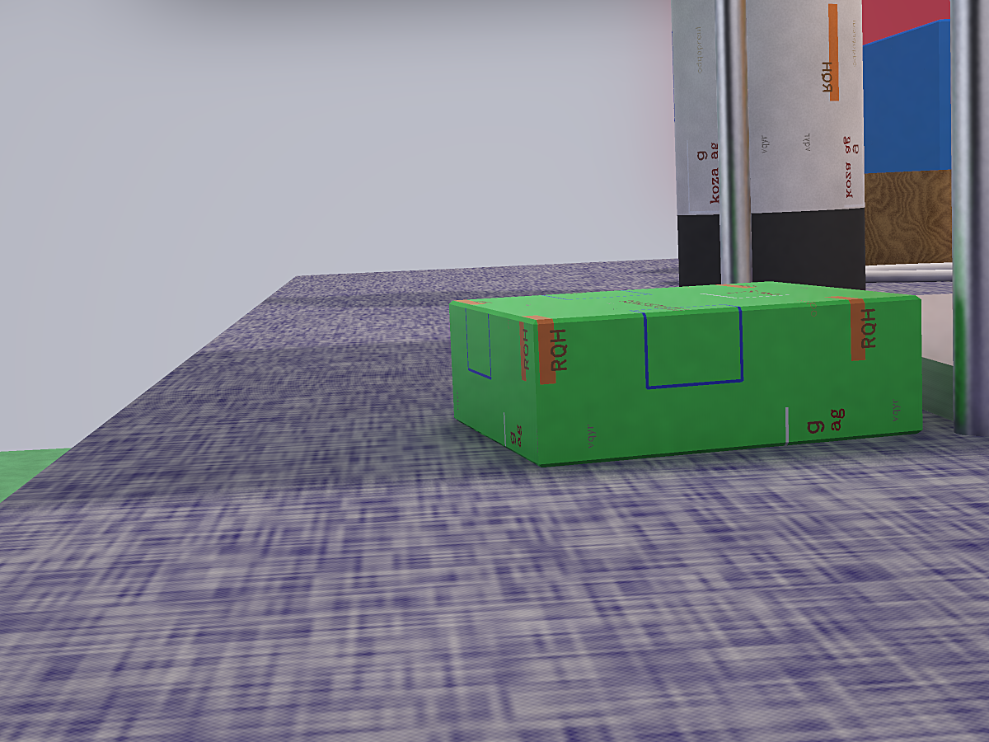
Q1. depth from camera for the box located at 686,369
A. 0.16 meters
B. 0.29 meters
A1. B

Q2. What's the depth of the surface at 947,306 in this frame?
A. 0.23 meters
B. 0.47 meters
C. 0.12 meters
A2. B

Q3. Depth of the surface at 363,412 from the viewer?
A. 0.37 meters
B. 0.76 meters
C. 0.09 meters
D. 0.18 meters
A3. A

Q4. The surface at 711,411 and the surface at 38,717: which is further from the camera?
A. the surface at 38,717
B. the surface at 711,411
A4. B

